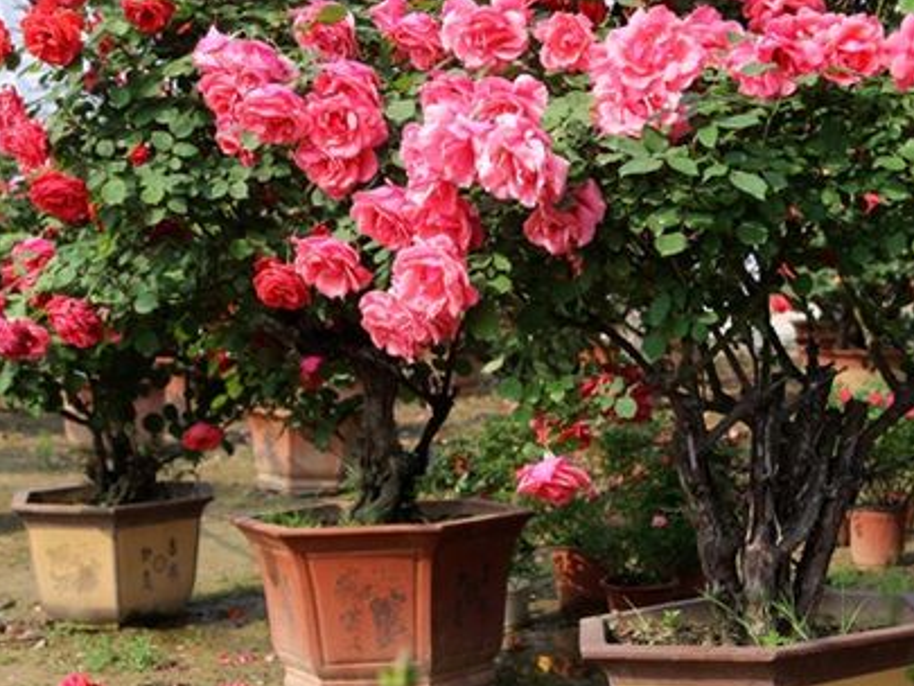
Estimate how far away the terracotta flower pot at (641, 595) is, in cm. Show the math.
Opposite edges: (605, 595), (690, 595)
Real span: about 25.9 cm
Span in pixels = 690 - 605 = 85 px
Focal length: about 1640 px
Distance = focal length * real span / span in pixels = 1640 * 25.9 / 85 = 499.7 cm
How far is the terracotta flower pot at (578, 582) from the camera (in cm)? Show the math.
Opposite edges: (572, 548), (572, 617)
Real span: about 23.1 cm
Span in pixels = 617 - 548 = 69 px
Distance = focal length * real span / span in pixels = 1640 * 23.1 / 69 = 549.0 cm
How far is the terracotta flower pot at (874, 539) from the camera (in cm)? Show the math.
Opposite edges: (876, 508), (876, 570)
Real span: about 23.5 cm
Span in pixels = 570 - 508 = 62 px
Distance = focal length * real span / span in pixels = 1640 * 23.5 / 62 = 621.6 cm
